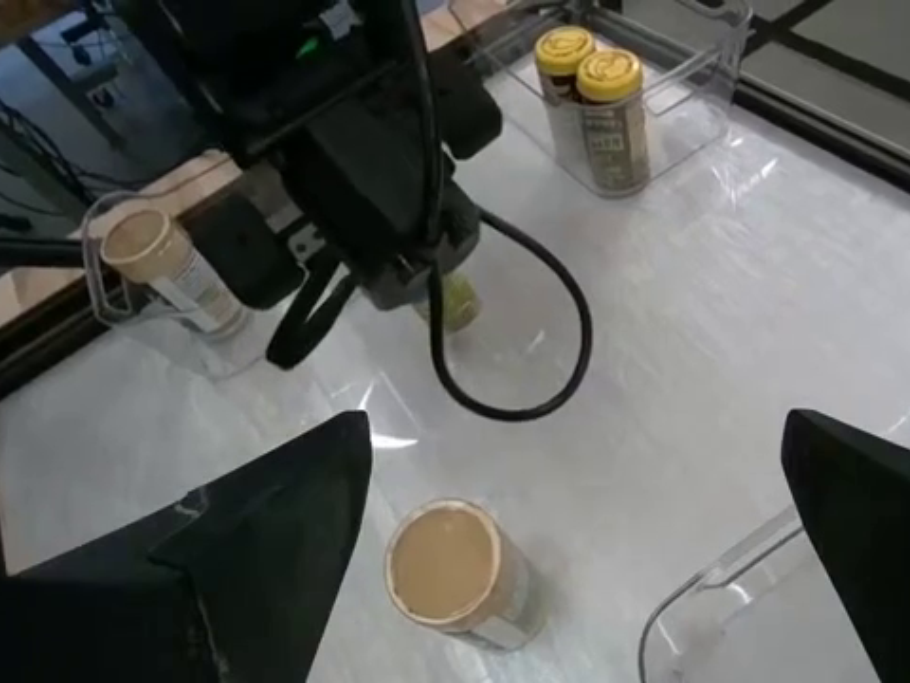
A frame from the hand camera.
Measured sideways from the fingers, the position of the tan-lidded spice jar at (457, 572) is 4.7cm to the left.
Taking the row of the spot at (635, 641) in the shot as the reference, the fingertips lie above it.
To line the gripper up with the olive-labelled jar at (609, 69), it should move 4.5cm to the right and 8.5cm up.
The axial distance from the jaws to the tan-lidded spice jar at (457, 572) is 13.7cm.
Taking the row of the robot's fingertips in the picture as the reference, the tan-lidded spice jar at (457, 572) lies below it.
